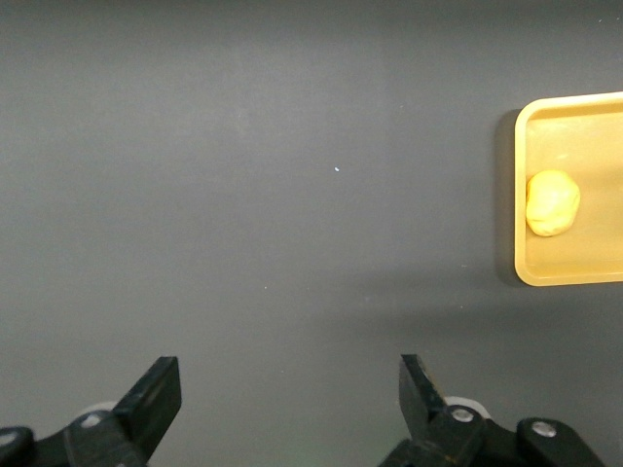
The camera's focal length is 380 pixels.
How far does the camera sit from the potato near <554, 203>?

~50.6 centimetres

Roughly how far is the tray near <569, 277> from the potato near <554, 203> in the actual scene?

~12.3 centimetres

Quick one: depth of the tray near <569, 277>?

~54.7 centimetres

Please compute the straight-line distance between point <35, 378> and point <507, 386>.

~79.9 centimetres

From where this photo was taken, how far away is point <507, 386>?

~60.7 centimetres

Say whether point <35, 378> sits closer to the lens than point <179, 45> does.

no

